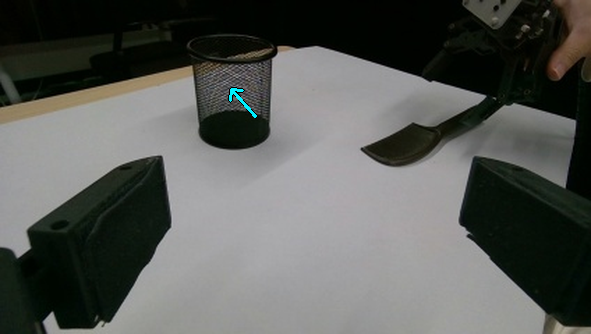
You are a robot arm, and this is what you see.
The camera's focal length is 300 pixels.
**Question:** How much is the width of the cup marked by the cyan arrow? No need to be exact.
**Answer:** 76 millimeters.

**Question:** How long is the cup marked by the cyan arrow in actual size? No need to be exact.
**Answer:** 128 millimeters.

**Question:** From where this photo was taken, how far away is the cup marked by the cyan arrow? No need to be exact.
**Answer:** 290 millimeters.

